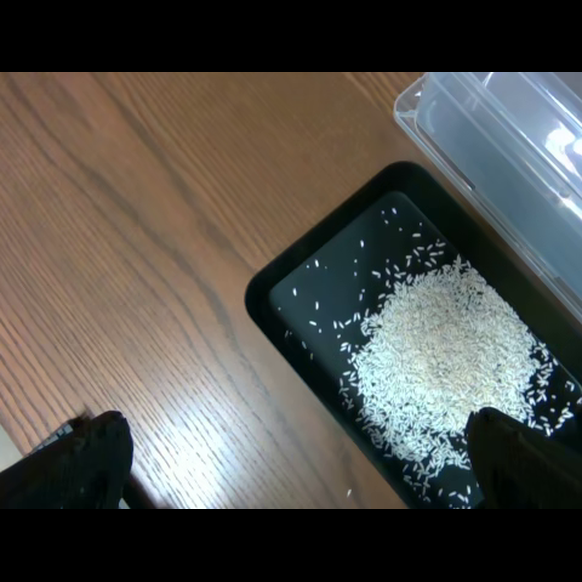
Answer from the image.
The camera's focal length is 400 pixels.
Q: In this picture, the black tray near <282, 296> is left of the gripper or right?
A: left
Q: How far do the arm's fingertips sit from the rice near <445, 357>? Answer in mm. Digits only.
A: 275
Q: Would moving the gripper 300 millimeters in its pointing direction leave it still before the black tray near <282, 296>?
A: no
